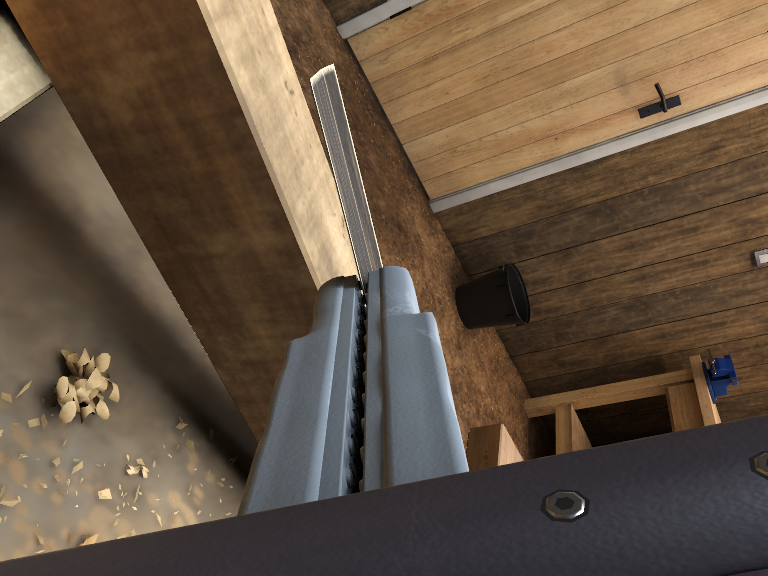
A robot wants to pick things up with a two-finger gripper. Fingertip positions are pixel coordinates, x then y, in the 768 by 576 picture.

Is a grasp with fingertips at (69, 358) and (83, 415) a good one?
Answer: No

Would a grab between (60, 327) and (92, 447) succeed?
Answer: Yes

